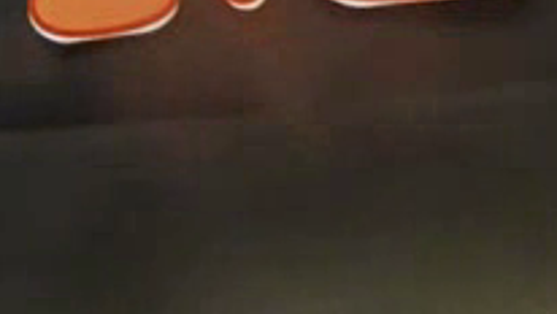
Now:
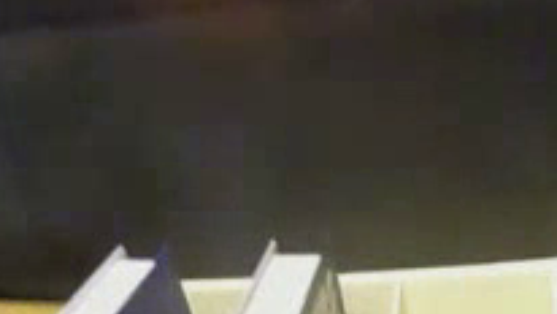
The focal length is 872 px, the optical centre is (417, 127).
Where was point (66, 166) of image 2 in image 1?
[13, 263]
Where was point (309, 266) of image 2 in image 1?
out of view
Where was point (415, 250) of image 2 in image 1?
out of view
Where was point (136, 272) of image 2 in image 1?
out of view
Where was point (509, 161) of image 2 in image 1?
[436, 255]
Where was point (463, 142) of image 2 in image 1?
[393, 238]
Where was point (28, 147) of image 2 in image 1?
out of view
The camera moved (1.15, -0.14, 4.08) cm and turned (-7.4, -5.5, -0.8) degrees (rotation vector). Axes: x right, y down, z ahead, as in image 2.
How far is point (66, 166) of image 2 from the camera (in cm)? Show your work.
In image 1: (13, 263)
Lens distortion: too large to triangulate
Depth by eye ≈ 69.5 cm
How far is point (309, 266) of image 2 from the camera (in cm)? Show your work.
In image 1: out of view, so can't triangulate
Depth by eye ≈ 41.6 cm
